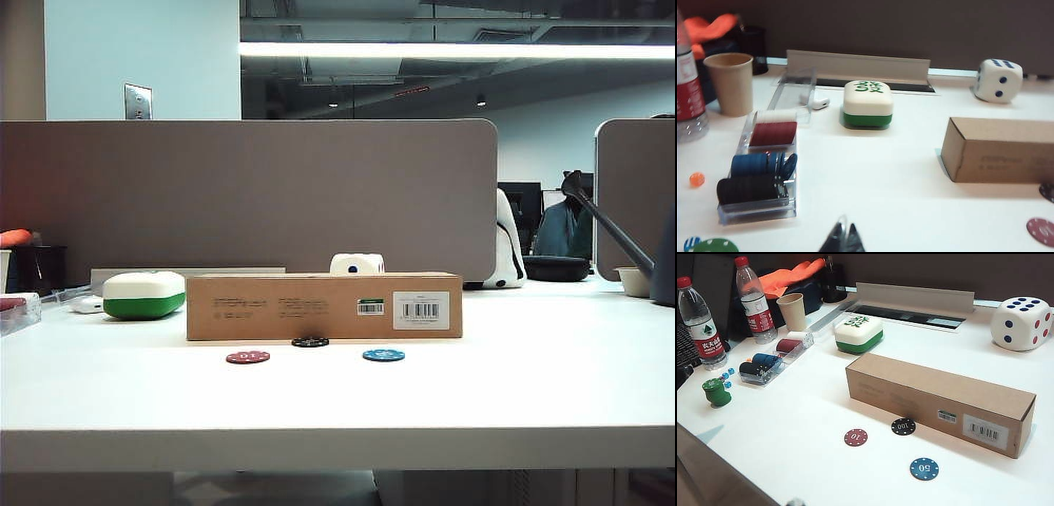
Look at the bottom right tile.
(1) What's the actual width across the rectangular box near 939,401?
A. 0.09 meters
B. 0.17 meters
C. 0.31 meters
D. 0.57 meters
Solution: A
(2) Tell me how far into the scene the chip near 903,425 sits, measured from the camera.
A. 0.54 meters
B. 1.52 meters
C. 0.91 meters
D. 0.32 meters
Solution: A
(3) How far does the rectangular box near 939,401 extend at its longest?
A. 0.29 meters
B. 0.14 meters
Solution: A
